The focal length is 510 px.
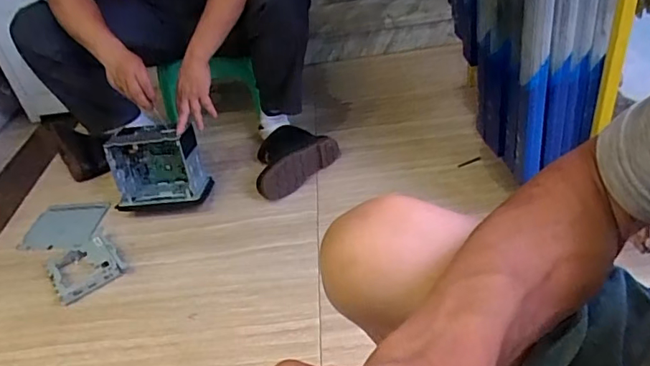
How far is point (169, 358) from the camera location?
2.869 ft

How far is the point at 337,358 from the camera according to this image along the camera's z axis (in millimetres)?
836

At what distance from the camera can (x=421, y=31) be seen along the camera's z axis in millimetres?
1524

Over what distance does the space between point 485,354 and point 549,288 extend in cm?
7.5

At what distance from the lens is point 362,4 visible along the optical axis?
4.968 ft

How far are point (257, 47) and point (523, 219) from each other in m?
0.90

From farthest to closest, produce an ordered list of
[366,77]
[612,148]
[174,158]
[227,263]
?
[366,77], [174,158], [227,263], [612,148]

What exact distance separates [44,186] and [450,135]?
99.8 cm

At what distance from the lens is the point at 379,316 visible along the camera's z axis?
1.261 feet

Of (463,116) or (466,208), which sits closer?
(466,208)

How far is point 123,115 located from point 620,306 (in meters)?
1.10

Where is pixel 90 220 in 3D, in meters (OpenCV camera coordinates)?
(-0.548, 0.088, 1.188)

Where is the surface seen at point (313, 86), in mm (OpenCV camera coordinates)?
(-32, -274, 1446)

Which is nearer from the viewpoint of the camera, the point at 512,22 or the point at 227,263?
the point at 512,22

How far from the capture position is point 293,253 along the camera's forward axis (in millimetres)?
1026

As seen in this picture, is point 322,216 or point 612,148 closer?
point 612,148

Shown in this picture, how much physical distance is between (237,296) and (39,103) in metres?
0.87

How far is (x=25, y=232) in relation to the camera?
114.8cm

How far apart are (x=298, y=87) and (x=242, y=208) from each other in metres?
0.42

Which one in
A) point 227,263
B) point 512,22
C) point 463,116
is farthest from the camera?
point 463,116

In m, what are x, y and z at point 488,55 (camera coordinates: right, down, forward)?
(0.294, -0.229, 0.916)

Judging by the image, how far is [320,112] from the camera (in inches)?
52.84

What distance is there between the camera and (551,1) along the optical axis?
2.446ft
